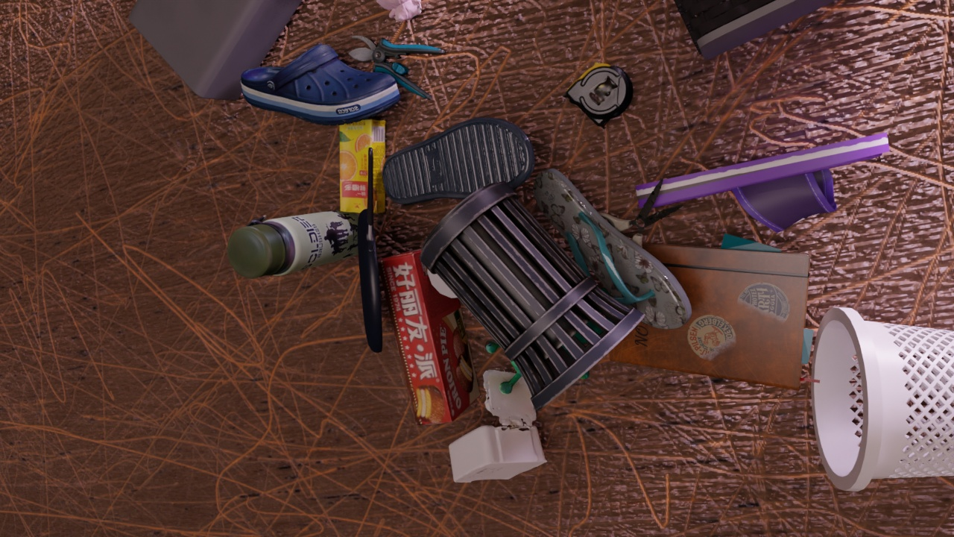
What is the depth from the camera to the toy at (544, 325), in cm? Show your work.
Opposite edges: (592, 278), (500, 389)
Physical span parallel to the image plane ≈ 19.2 cm
Span in pixels = √((592 - 500)² + (389 - 278)²) = 144 px
Focal length ≈ 680 px
Depth = focal length × physical span / span in pixels = 680 × 19.2 / 144 = 90.7 cm
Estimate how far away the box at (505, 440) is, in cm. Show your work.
Opposite edges: (496, 370), (496, 479)
Physical span parallel to the image plane ≈ 15.2 cm
Span in pixels = 479 - 370 = 109 px
Depth = focal length × physical span / span in pixels = 680 × 15.2 / 109 = 94.8 cm
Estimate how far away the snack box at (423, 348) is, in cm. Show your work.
Opposite edges: (412, 251), (451, 421)
Physical span parallel to the image plane ≈ 24.5 cm
Span in pixels = √((451 - 412)² + (421 - 251)²) = 174 px
Depth = focal length × physical span / span in pixels = 680 × 24.5 / 174 = 95.7 cm
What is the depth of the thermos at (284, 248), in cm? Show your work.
Opposite edges: (227, 254), (357, 236)
Physical span parallel to the image plane ≈ 18.2 cm
Span in pixels = √((357 - 227)² + (254 - 236)²) = 131 px
Depth = focal length × physical span / span in pixels = 680 × 18.2 / 131 = 94.5 cm
